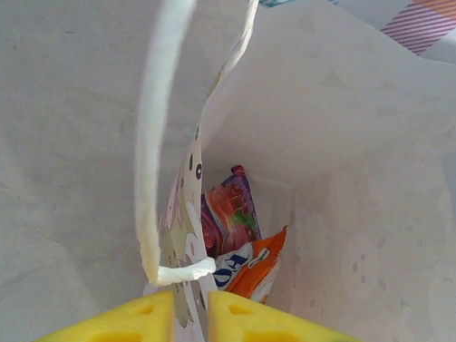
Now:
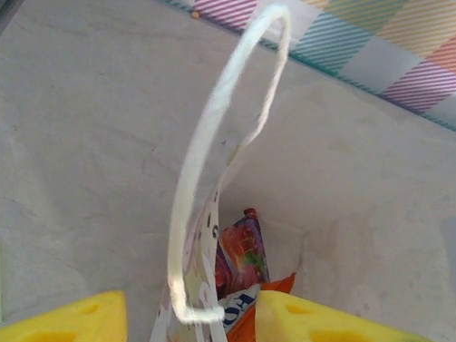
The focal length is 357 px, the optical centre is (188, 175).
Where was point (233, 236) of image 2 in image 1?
[221, 195]
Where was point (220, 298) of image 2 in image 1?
[211, 257]
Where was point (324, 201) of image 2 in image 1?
[315, 151]
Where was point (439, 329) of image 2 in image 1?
[442, 272]
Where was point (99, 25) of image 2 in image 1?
out of view
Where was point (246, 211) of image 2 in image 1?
[233, 169]
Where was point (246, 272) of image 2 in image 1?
[236, 232]
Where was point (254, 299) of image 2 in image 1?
[246, 259]
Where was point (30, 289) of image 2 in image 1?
[8, 265]
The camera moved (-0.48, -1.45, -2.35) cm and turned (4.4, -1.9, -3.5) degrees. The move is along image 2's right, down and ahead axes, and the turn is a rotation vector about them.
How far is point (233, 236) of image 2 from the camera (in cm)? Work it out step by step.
In image 1: (221, 195)
Lens distortion: small
Corrected for the turn = (221, 195) rotated by (-4.4, 1.9, 3.5) degrees = (231, 225)
Disparity in y = 225 - 236 = -11 px
Pixels from centre = 225 - 175 = 50 px
Depth = (focal length × move down - pixels from centre × move ahead) / disparity = (357 × (-1.45) - 50 × (-2.35)) / (-11) = (-517.65 - (-117.5)) / (-11) = -400.15 / (-11) = 36.4 cm
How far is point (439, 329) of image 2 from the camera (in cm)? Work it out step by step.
In image 1: (442, 272)
Lens distortion: small
Corrected for the turn = (442, 272) rotated by (-4.4, 1.9, 3.5) degrees = (460, 322)
Disparity in x = 460 - 439 = 21 px
Pixels from centre = 460 - 188 = 272 px
Depth = (focal length × move right - pixels from centre × move ahead) / disparity = (357 × (-0.48) - 272 × (-2.35)) / 21 = (-171.36 - (-639.2)) / 21 = 467.84 / 21 = 22.3 cm
